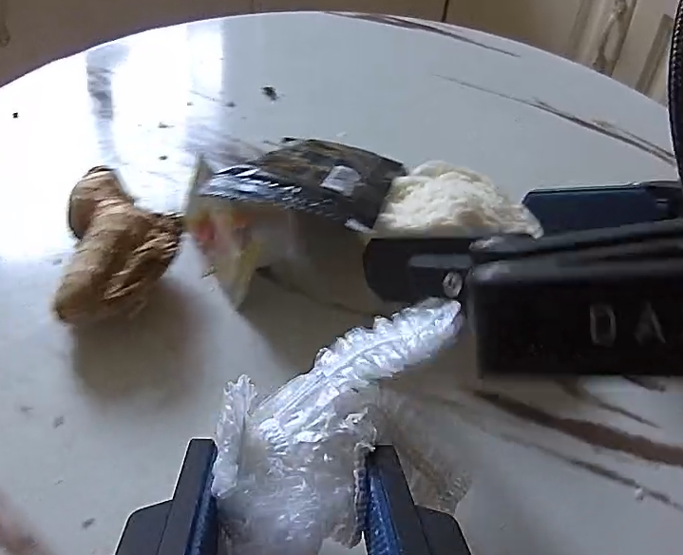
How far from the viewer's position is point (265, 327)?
179 millimetres

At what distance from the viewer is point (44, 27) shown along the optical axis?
2.305ft

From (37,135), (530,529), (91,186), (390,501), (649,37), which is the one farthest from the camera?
(649,37)

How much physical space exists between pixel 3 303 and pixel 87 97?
145mm

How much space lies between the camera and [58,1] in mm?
689

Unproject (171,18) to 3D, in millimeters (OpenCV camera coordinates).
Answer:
(-245, -389, 804)

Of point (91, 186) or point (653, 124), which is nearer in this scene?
point (91, 186)

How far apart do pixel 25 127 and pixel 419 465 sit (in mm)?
236

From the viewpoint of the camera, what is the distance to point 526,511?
148 millimetres

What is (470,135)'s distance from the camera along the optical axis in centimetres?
28.9

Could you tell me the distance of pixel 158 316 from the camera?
0.177m

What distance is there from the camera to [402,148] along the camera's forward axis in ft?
0.883

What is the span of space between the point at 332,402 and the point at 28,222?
0.148m

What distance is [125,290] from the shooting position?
0.163m

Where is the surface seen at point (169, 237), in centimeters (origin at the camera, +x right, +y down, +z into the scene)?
(-5.1, -1.2, 17.3)

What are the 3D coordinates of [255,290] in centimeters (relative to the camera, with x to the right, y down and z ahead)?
(-2.7, 0.4, 18.8)

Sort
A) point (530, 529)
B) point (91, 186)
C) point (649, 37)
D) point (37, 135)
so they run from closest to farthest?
point (530, 529) < point (91, 186) < point (37, 135) < point (649, 37)

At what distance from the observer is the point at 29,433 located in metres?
0.140

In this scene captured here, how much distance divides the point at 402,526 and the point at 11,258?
16.4 cm

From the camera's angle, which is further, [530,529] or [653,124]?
[653,124]

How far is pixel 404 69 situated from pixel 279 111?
9.7 centimetres

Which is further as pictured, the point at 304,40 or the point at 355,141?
the point at 304,40

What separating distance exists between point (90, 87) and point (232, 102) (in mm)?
78
